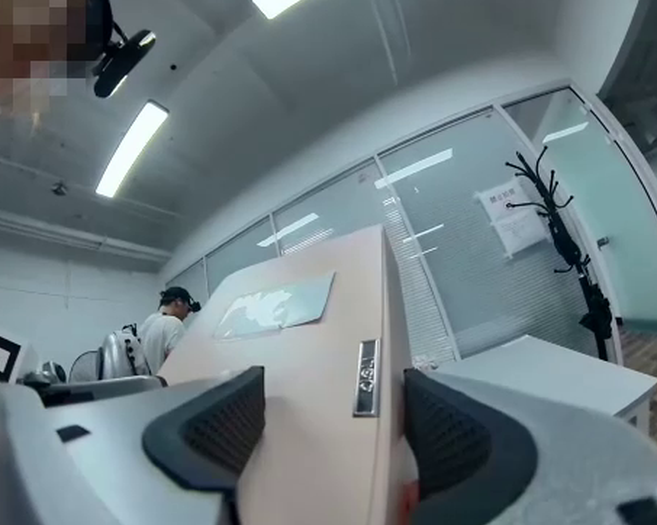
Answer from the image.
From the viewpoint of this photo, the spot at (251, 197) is 2.117 meters away.
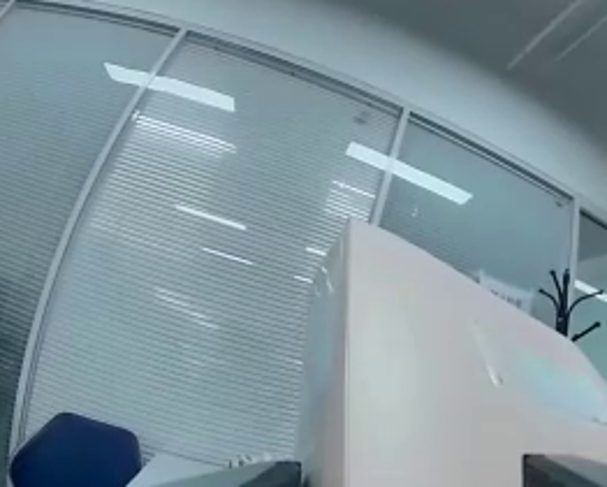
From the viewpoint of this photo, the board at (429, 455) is 0.085 meters away.
